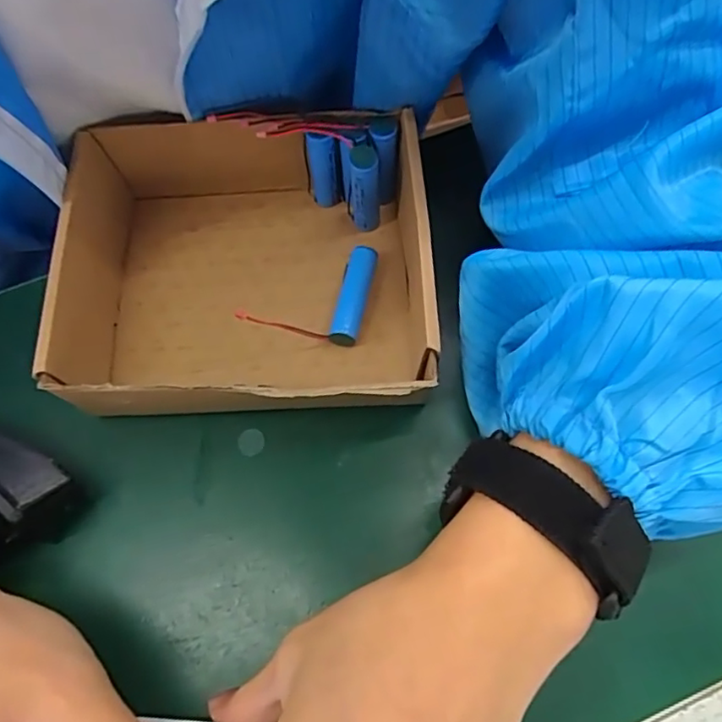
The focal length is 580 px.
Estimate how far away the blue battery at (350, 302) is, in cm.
29.3
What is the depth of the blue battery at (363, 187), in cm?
29.3
